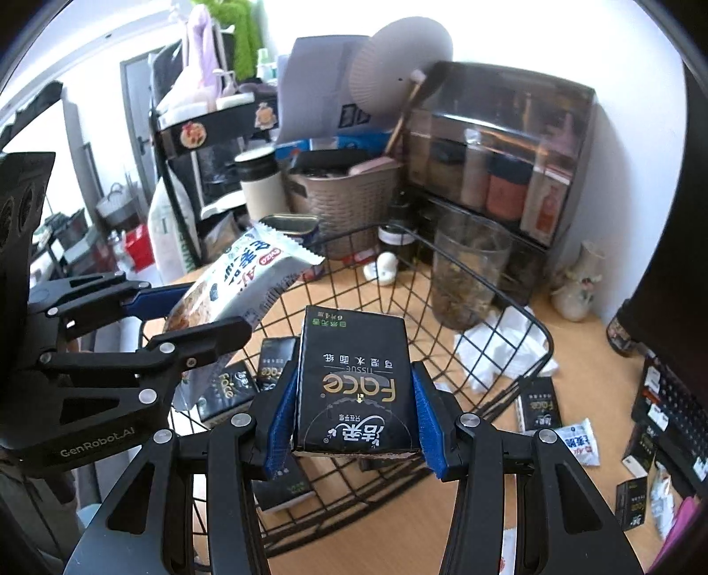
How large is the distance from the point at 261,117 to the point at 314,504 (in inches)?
20.84

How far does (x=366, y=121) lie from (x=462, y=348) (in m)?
0.386

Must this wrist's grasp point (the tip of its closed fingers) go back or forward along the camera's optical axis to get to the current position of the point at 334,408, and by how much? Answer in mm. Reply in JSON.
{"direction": "back", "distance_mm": 37}

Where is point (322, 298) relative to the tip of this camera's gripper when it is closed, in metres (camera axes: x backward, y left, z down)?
(-0.243, 0.042, -0.035)

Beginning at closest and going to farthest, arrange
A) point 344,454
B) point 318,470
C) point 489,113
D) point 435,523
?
point 344,454, point 435,523, point 318,470, point 489,113

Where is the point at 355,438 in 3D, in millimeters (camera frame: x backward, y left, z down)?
(-87, -1, 50)

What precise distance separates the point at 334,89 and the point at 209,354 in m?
0.369

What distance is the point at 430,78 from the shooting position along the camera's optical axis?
0.937ft

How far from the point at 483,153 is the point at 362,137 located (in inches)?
9.12

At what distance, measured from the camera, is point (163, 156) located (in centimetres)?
32.1

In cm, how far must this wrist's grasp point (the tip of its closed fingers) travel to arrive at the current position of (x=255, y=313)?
5.9

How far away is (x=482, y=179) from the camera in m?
0.279

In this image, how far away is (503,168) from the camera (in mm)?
247

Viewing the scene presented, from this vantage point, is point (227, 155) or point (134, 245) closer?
point (227, 155)

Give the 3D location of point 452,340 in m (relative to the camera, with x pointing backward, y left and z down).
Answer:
(-0.304, -0.117, 0.050)

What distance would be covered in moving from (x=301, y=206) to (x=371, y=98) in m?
0.207

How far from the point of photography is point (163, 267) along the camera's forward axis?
0.438 m

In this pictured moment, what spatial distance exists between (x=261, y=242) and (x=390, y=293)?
25.3 cm

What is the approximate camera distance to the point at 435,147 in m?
0.308

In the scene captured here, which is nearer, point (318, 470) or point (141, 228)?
point (318, 470)

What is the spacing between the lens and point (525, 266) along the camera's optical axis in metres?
0.278

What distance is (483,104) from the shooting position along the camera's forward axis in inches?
9.43

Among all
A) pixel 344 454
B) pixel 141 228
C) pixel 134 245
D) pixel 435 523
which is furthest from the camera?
pixel 141 228

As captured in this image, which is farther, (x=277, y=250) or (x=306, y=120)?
(x=306, y=120)

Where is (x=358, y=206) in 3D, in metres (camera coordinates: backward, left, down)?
(-0.375, -0.008, -0.130)

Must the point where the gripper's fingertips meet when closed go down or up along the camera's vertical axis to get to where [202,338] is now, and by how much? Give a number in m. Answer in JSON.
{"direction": "up", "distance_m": 0.018}

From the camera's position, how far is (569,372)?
25.0 cm
